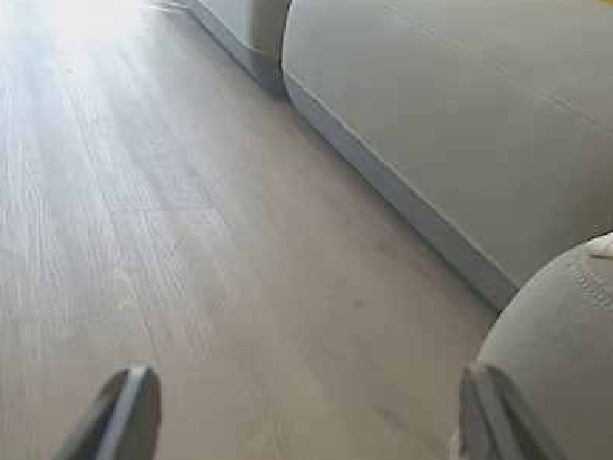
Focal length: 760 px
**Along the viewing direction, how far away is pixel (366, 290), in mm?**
1142mm, roughly.

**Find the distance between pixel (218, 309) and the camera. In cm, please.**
About 104.8cm.

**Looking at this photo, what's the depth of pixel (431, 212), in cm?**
It's 120.4cm away.

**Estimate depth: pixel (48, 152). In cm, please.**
Looks like 147.9cm.

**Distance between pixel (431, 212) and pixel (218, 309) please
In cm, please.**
The distance is about 38.2cm.

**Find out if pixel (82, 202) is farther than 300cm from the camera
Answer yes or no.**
No.

